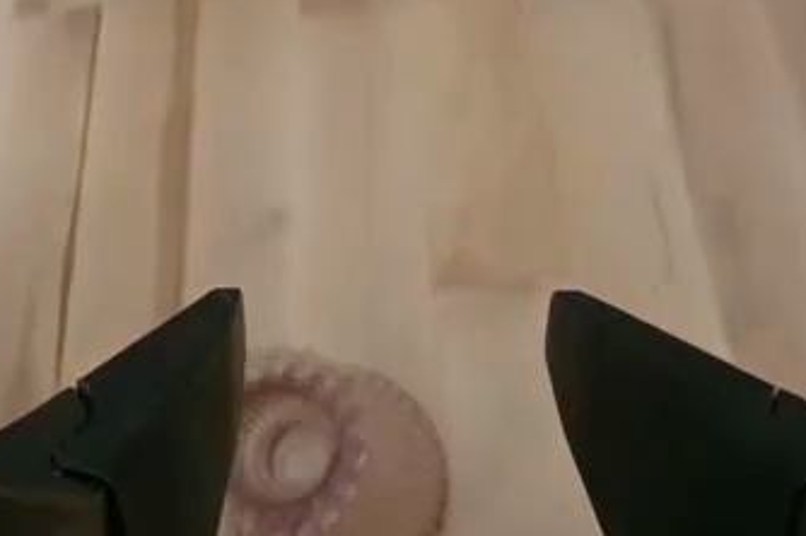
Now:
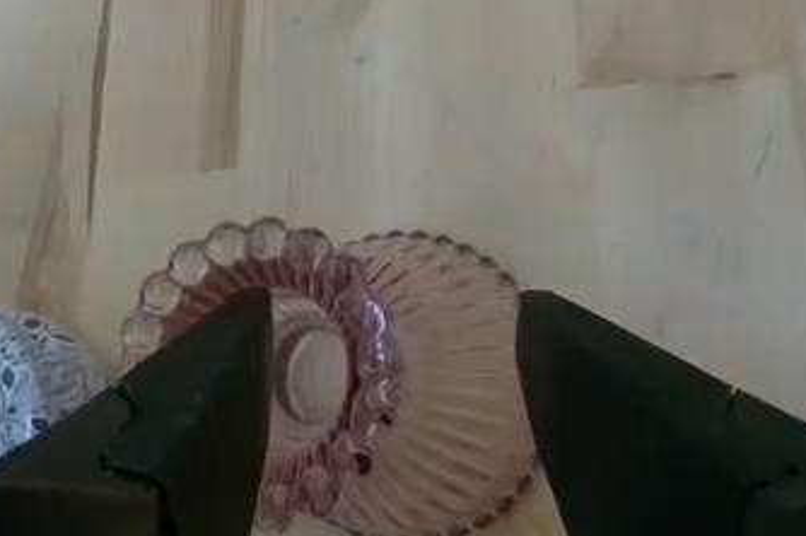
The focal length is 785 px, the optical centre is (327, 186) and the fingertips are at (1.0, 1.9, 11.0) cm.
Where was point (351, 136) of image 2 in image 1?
[269, 324]
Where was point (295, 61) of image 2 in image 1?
[226, 267]
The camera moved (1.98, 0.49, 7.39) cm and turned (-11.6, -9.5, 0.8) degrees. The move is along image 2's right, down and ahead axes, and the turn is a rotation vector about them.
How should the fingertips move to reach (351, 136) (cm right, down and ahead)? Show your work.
Match in image 1: (269, 324)
Lens distortion: small
With the camera's turn undone = (269, 324) rotated by (11.6, 9.5, -0.8) degrees = (401, 163)
Shift in x = 401 - 351 = 50 px
Pixels from centre = 401 - 327 = 74 px
Depth = (focal length × move right - pixels from centre × move ahead) / shift = (785 × 1.98 - 74 × 7.39) / 50 = (1554.3 - 546.86) / 50 = 1007.44 / 50 = 20.1 cm
Right of the camera = (x - centre x) × depth / focal length = (351 - 327) × 20.1 / 785 = 0.6 cm
Down from the camera = (y - centre y) × depth / focal length = (136 - 186) × 20.1 / 785 = -1.3 cm
From the fingertips = (right, down, depth) - fingertips = (0.6, -1.3, 20.1) - (1.0, 1.9, 11.0) = (-0.4, -3.2, 9.1) cm
Between the fingers? no
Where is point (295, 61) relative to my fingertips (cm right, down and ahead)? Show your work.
Match in image 1: (226, 267)
Lens distortion: small
With the camera's turn undone = (226, 267) rotated by (11.6, 9.5, -0.8) degrees = (357, 108)
Shift in x = 357 - 295 = 62 px
Pixels from centre = 357 - 327 = 30 px
Depth = (focal length × move right - pixels from centre × move ahead) / shift = (785 × 1.98 - 30 × 7.39) / 62 = (1554.3 - 221.7) / 62 = 1332.6 / 62 = 21.5 cm
Right of the camera = (x - centre x) × depth / focal length = (295 - 327) × 21.5 / 785 = -0.9 cm
Down from the camera = (y - centre y) × depth / focal length = (61 - 186) × 21.5 / 785 = -3.4 cm
From the fingertips = (right, down, depth) - fingertips = (-0.9, -3.4, 21.5) - (1.0, 1.9, 11.0) = (-1.9, -5.3, 10.5) cm
Between the fingers? no
